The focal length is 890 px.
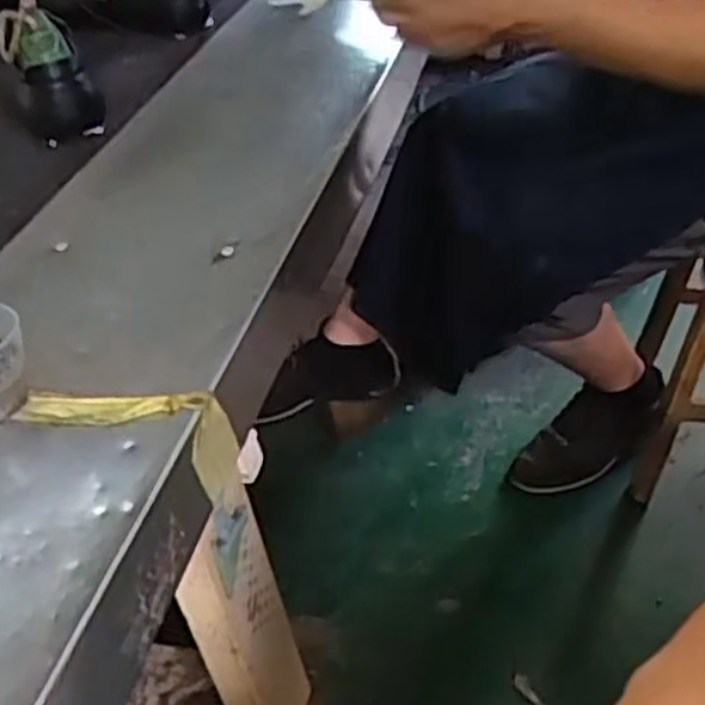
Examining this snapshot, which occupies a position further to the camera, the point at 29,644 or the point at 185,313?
the point at 185,313

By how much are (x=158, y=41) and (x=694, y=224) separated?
2.218 ft

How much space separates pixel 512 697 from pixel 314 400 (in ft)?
1.717

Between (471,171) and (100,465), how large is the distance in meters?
0.648

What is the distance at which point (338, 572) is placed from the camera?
1.302m

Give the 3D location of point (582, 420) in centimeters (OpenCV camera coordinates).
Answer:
(33.1, 9.7, 127.1)

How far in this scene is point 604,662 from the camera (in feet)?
3.608

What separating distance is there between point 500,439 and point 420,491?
0.508 feet

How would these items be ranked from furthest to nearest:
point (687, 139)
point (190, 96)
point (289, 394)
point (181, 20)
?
point (289, 394), point (181, 20), point (687, 139), point (190, 96)

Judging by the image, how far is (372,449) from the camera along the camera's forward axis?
1421mm

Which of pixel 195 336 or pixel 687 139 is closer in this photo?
pixel 195 336

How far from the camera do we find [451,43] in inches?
30.80

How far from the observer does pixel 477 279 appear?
1014 millimetres

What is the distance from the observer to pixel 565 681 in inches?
43.10

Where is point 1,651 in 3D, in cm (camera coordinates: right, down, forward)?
(-15.1, 12.9, 40.6)

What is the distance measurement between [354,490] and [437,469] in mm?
133

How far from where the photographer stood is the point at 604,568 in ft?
3.884

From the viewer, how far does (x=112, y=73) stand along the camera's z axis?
1043 millimetres

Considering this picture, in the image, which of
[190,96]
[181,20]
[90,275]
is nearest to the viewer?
[90,275]

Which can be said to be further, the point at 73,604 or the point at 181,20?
the point at 181,20

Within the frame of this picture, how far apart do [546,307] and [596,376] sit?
24.5 cm

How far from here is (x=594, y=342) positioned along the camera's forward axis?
1168 mm

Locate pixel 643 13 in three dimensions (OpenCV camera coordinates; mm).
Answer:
(234, -273, 693)
